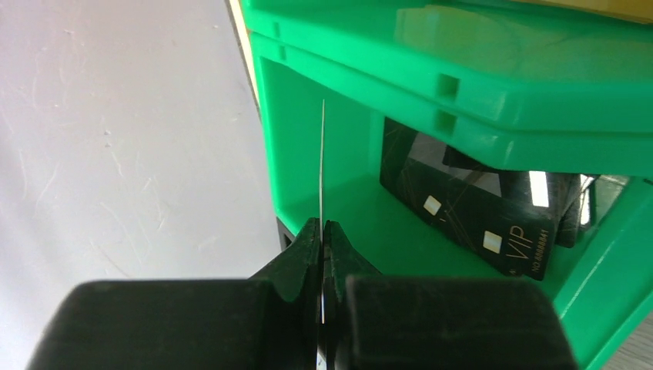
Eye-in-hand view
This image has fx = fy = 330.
Question: Let me know the depth of the green bin at 462,69.
Answer: About 3.0 inches.

Question: How much farther into the scene does point 202,136 lie than point 614,306?
Answer: About 14.2 inches.

Question: How far is point 55,284 from where the picture was taken?
Answer: About 16.2 inches.

